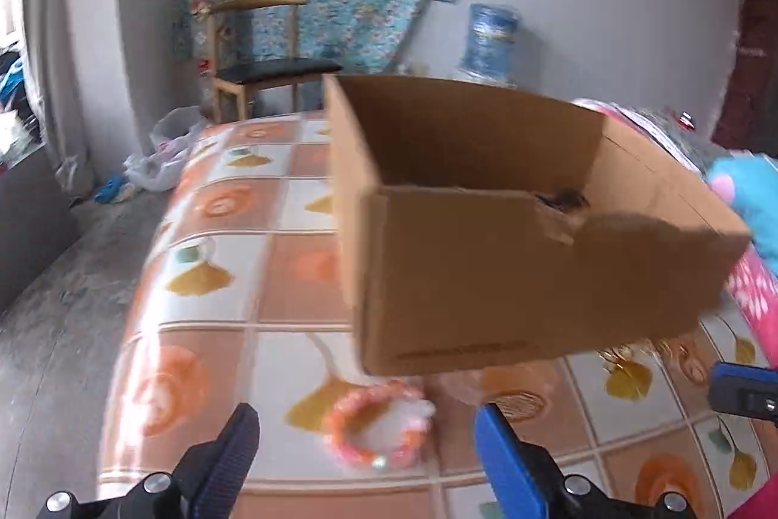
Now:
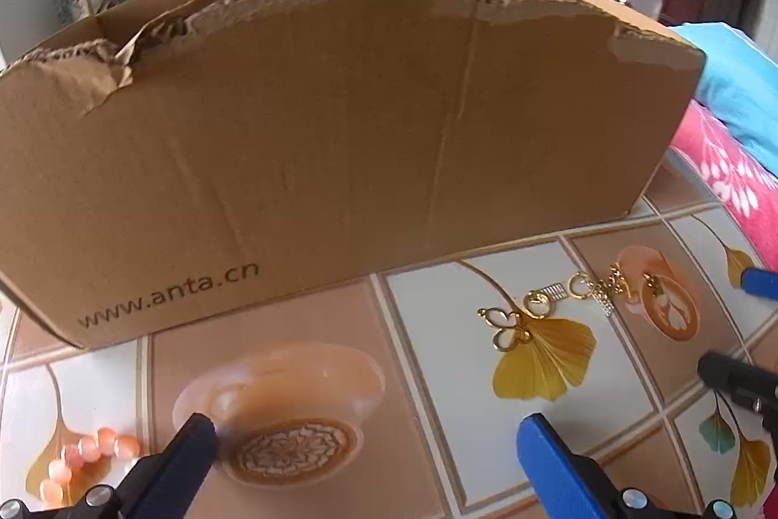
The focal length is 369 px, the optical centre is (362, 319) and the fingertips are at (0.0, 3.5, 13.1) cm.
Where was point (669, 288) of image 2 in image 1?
[694, 357]
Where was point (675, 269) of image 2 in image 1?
[699, 347]
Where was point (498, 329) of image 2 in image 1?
[607, 361]
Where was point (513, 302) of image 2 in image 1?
[613, 350]
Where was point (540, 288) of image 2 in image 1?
[627, 346]
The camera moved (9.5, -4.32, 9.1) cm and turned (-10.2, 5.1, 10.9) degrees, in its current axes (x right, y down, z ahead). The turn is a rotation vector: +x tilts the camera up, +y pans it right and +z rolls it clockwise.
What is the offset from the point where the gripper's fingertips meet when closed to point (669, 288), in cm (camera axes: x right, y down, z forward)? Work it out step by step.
Match in image 1: (694, 357)
Lens distortion: significant, but it mostly cancels in the depth
Corrected for the turn = (694, 357) rotated by (10.2, -5.1, -10.9) degrees = (638, 234)
Shift in y = 234 - 288 = -54 px
Pixels from centre = 234 - 319 = -85 px
Depth = (focal length * move down - pixels from centre * move ahead) / shift = (369 * (-4.32) - (-85) * 9.1) / (-54) = (-1594.08 - (-773.5)) / (-54) = -820.58 / (-54) = 15.2 cm
Right of the camera ~ 17.1 cm
Down from the camera ~ -1.7 cm
Offset = (right, down, depth) - fingertips = (17.1, -1.7, 15.2) - (0.0, 3.5, 13.1) = (17.1, -5.2, 2.1) cm
Would the fingertips close on that exact spot? no
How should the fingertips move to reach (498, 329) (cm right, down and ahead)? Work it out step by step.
Match in image 1: (607, 361)
Lens distortion: significant, but it mostly cancels in the depth
Corrected for the turn = (607, 361) rotated by (10.2, -5.1, -10.9) degrees = (561, 253)
Shift in y = 253 - 329 = -76 px
Pixels from centre = 253 - 319 = -66 px
Depth = (focal length * move down - pixels from centre * move ahead) / shift = (369 * (-4.32) - (-66) * 9.1) / (-76) = (-1594.08 - (-600.6)) / (-76) = -993.48 / (-76) = 13.1 cm
Right of the camera ~ 5.0 cm
Down from the camera ~ 0.4 cm
Offset = (right, down, depth) - fingertips = (5.0, 0.4, 13.1) - (0.0, 3.5, 13.1) = (5.0, -3.1, 0.0) cm
Would the fingertips close on that exact spot? no
